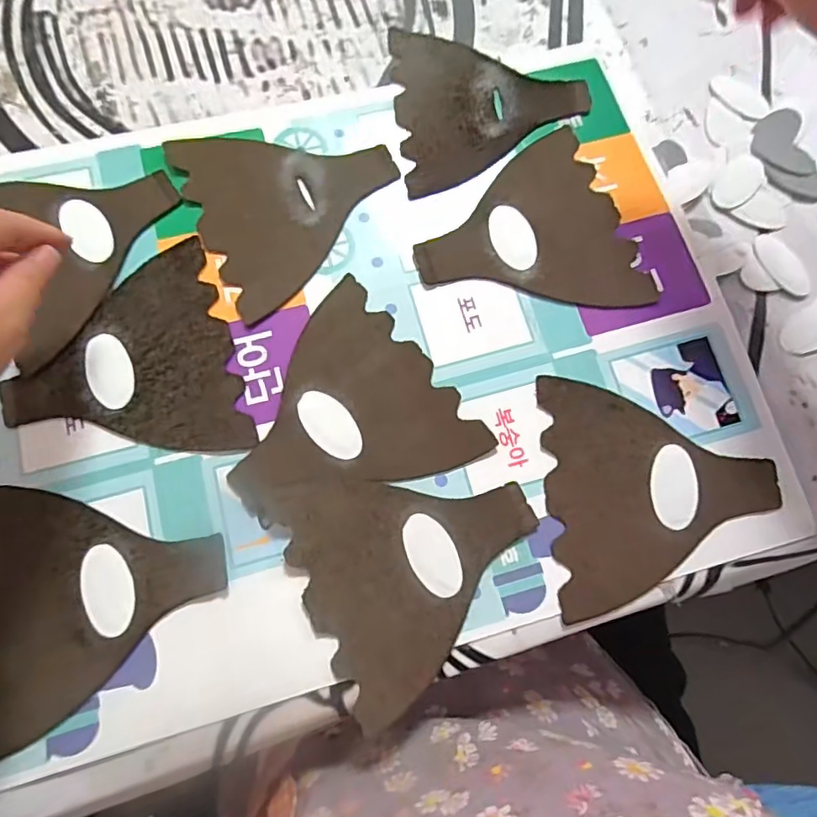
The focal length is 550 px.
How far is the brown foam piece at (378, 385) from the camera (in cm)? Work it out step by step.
Endpoints: (249, 513), (430, 359)
True span ≈ 14.8 cm
Span in pixels = sqrt((430 - 249)^2 + (513 - 359)^2) = 238 px
Depth = focal length * true span / span in pixels = 550 * 14.8 / 238 = 34.2 cm
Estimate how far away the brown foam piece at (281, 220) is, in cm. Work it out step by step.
Endpoints: (167, 162), (395, 164)
True span ≈ 15.6 cm
Span in pixels = sqrt((395 - 167)^2 + (164 - 162)^2) = 228 px
Depth = focal length * true span / span in pixels = 550 * 15.6 / 228 = 37.6 cm
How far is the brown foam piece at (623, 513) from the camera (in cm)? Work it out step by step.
Endpoints: (569, 379), (569, 625)
True span ≈ 15.1 cm
Span in pixels = 625 - 379 = 246 px
Depth = focal length * true span / span in pixels = 550 * 15.1 / 246 = 33.8 cm
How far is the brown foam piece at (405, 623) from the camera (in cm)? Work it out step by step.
Endpoints: (284, 517), (537, 519)
True span ≈ 14.8 cm
Span in pixels = sqrt((537 - 284)^2 + (519 - 517)^2) = 253 px
Depth = focal length * true span / span in pixels = 550 * 14.8 / 253 = 32.2 cm
